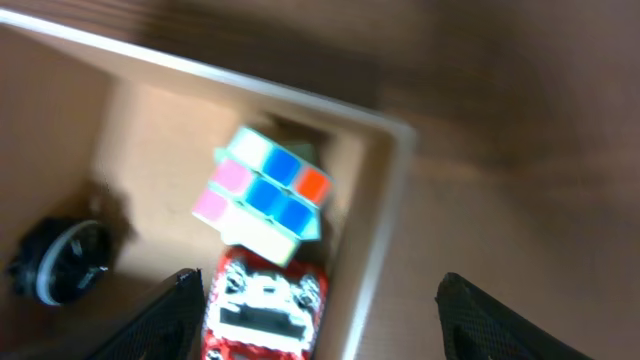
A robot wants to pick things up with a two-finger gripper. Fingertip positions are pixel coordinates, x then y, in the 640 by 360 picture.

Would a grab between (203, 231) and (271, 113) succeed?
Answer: No

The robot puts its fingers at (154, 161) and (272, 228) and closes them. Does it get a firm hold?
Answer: No

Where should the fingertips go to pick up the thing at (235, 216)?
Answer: [[212, 163], [336, 230]]

